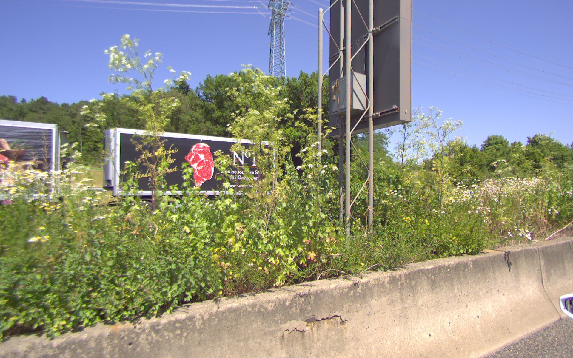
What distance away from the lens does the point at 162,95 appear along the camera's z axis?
249 cm

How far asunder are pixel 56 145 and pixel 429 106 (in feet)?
13.1

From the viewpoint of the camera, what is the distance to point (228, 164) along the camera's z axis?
7.00ft

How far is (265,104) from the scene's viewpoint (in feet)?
9.16

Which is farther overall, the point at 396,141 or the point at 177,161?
the point at 396,141

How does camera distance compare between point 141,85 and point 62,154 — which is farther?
point 62,154

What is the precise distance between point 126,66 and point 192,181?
116 cm

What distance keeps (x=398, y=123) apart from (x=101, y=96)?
2880 millimetres

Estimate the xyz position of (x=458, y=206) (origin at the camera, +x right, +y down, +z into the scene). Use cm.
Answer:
(212, 31, 368)

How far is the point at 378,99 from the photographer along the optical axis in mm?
3301

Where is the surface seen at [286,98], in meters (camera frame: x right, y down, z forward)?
(-0.02, -0.76, 2.79)

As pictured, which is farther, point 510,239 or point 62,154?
point 510,239

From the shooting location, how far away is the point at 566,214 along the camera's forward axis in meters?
4.68

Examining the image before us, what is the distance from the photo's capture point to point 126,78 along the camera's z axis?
2166mm

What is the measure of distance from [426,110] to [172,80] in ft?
10.5

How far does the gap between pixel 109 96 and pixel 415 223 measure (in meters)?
3.01

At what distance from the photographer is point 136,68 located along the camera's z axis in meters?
2.15

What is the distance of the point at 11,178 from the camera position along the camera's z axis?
5.35 feet

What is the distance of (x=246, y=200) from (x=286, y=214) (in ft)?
4.26

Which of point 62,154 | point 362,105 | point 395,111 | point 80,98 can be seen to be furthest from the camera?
point 362,105

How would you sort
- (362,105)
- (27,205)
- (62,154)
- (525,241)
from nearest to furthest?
(27,205) → (62,154) → (362,105) → (525,241)

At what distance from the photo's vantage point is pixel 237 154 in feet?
6.99

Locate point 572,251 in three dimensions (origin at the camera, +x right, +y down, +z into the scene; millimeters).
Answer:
(3866, 926, 4005)
